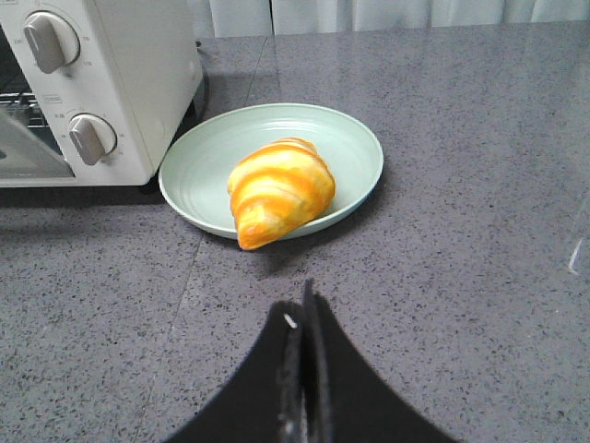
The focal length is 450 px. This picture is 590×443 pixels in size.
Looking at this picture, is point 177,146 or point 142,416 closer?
point 142,416

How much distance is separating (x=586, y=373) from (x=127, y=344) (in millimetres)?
278

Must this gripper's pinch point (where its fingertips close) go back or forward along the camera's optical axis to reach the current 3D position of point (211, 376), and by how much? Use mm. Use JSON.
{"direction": "forward", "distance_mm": 161}

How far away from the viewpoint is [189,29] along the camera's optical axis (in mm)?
478

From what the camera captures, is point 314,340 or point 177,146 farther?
point 177,146

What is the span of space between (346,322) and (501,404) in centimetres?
9.9

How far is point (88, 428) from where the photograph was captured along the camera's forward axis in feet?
0.85

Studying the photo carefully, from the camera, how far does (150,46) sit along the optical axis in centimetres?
38.0

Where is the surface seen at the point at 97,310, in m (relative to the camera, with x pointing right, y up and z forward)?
(-0.137, -0.070, 0.321)

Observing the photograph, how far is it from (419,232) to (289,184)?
0.379ft

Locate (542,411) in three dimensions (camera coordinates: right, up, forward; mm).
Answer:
(136, -108, 248)

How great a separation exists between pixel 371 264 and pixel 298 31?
0.48 m

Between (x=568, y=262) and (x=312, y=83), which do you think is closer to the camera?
(x=568, y=262)

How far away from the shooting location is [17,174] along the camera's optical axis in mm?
384

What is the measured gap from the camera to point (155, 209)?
402 mm

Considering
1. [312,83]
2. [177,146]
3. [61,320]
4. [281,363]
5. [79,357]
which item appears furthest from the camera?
[312,83]

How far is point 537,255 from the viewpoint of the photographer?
0.33m

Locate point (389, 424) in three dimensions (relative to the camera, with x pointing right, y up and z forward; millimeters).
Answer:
(14, -30, 64)

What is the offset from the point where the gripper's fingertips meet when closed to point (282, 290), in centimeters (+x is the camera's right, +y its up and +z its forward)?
(-1.0, -2.5, 20.7)

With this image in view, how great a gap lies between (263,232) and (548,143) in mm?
306

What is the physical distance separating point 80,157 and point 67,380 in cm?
17.3

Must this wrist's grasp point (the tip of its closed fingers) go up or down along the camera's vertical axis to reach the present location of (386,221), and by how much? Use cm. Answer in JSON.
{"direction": "up", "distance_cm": 2.4}

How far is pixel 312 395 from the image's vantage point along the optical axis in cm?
8.6

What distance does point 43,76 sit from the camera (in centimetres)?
32.2

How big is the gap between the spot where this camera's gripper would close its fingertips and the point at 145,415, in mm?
190

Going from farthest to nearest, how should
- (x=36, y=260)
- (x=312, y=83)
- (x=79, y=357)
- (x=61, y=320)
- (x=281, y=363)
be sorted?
(x=312, y=83)
(x=36, y=260)
(x=61, y=320)
(x=79, y=357)
(x=281, y=363)

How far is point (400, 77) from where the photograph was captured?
1.847 ft
